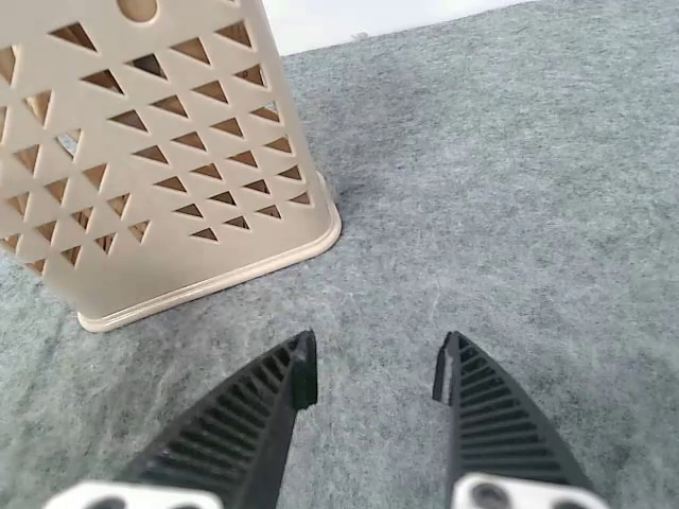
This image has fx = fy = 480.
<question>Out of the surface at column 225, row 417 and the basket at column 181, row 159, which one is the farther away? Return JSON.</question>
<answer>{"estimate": "basket at column 181, row 159"}</answer>
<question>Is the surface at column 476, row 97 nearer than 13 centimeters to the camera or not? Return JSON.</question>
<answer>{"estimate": false}</answer>
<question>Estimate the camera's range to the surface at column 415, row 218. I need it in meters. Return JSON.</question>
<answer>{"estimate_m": 0.238}</answer>
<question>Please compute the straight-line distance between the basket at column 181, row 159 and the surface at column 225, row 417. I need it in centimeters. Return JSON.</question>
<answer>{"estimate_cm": 14.0}</answer>
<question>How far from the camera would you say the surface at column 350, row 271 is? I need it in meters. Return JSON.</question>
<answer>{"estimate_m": 0.224}</answer>
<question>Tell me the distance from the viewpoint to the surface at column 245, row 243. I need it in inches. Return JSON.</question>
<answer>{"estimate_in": 9.5}</answer>
